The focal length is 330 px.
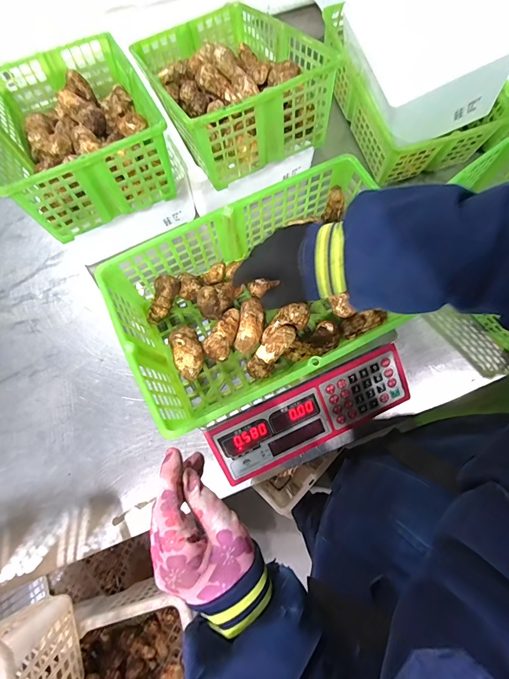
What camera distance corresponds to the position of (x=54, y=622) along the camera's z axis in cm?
39.1

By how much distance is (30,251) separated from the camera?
1.964 feet

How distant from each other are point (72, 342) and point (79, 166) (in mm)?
292

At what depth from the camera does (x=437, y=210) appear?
0.264 meters

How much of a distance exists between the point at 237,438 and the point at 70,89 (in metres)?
0.596

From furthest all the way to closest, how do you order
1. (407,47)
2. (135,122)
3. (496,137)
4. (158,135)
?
(407,47) > (496,137) > (135,122) > (158,135)

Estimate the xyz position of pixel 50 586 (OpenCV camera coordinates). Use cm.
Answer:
(-45.4, 55.2, 71.3)

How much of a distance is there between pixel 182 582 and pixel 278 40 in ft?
2.239

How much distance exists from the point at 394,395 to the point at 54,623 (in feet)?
1.746

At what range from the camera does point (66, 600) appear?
425mm

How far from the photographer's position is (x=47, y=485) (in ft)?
1.647

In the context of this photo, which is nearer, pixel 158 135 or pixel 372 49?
pixel 158 135

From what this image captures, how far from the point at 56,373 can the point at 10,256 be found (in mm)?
244

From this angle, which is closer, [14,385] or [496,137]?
[14,385]

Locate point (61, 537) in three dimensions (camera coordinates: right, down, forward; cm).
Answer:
(-29.2, 30.1, 48.5)

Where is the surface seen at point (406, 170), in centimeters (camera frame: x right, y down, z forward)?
(27.1, -30.0, 60.9)

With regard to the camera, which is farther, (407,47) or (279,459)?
(407,47)

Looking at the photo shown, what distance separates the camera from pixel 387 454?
43.8 centimetres

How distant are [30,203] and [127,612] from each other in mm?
535

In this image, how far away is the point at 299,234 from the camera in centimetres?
34.7

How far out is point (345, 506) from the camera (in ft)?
1.373

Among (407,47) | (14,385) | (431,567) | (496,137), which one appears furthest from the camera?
(407,47)
